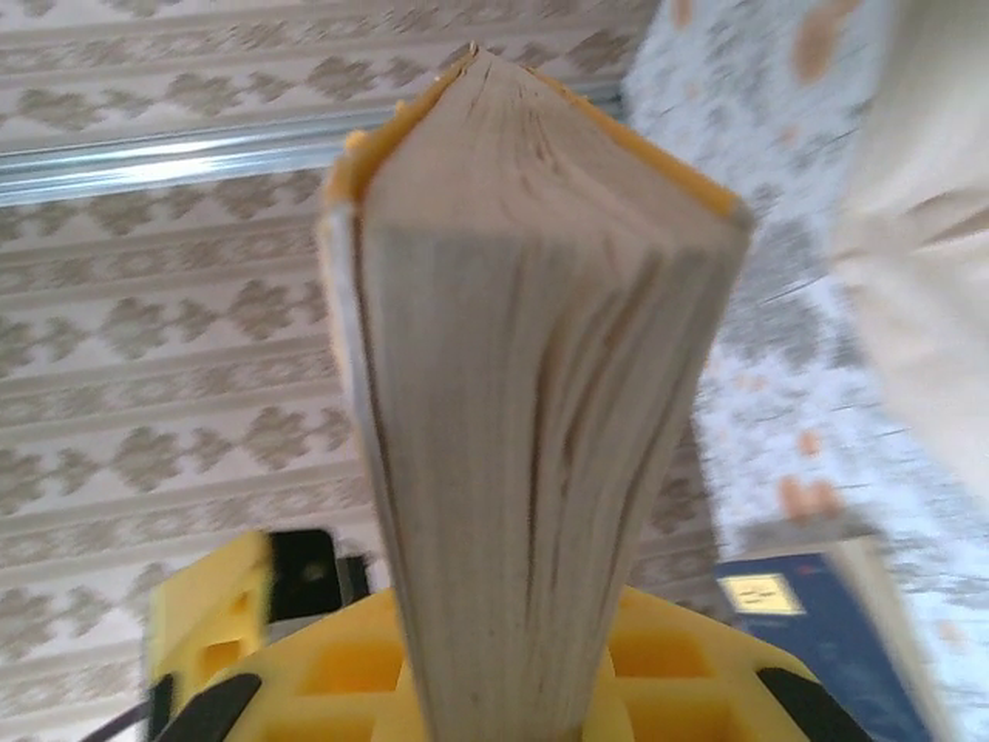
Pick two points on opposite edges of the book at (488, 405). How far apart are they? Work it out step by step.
Real size ~ 2.9 cm
Opposite edges: (336, 353), (666, 466)
Apparent size = sqrt((666 - 336)**2 + (466 - 353)**2) = 349 px
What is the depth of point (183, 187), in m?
0.670
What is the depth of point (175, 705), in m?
0.147
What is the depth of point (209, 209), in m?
0.668
